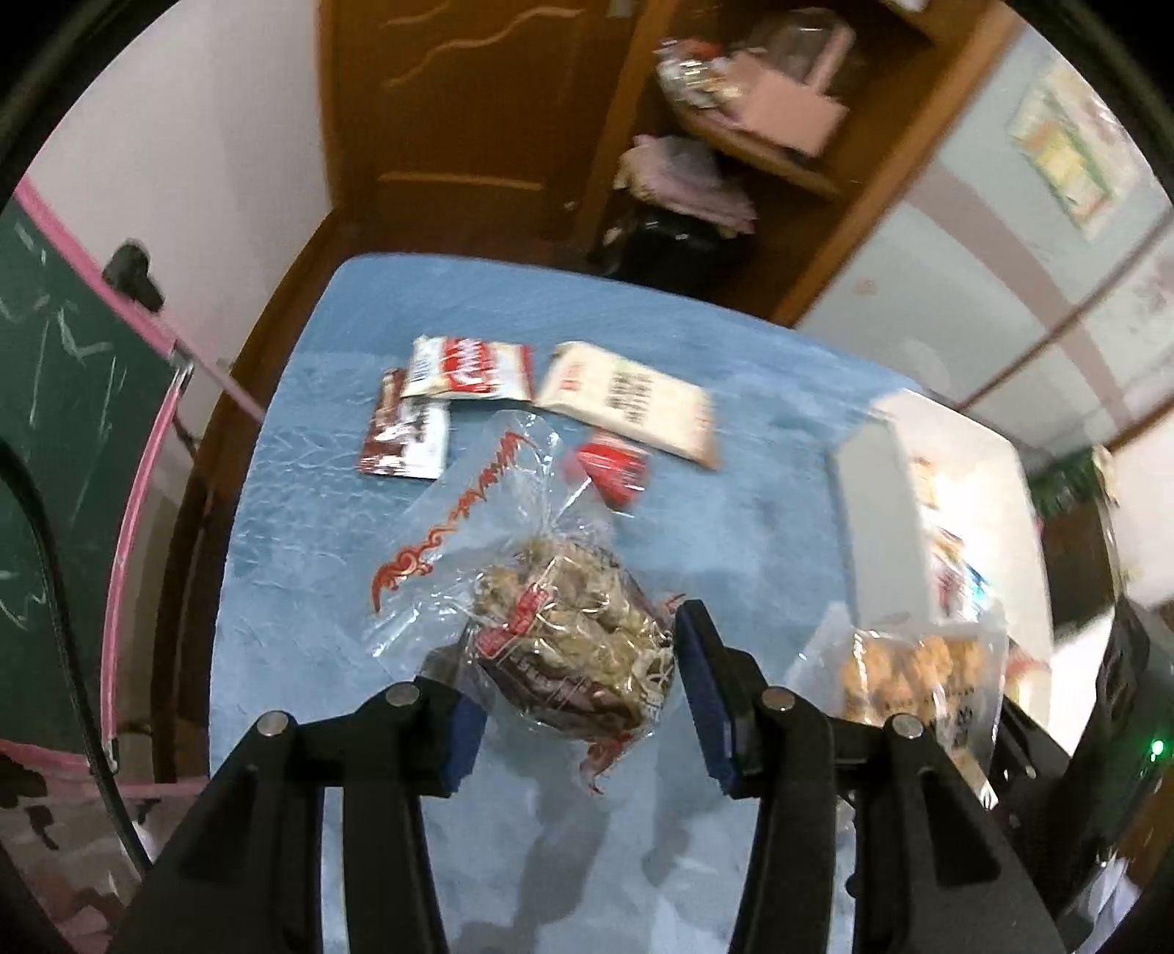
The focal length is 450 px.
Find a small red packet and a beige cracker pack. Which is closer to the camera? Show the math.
Small red packet: at (613, 470), depth ~ 25.7 cm
Beige cracker pack: at (630, 404), depth ~ 28.9 cm
Comparison: 25.7 < 28.9
Closer to the camera: small red packet
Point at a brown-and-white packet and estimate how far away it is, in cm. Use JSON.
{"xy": [403, 439], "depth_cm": 25.4}
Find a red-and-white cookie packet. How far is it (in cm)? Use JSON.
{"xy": [473, 370], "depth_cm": 26.5}
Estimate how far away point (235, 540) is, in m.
0.21
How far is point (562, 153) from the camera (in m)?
1.03
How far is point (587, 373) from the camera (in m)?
0.29
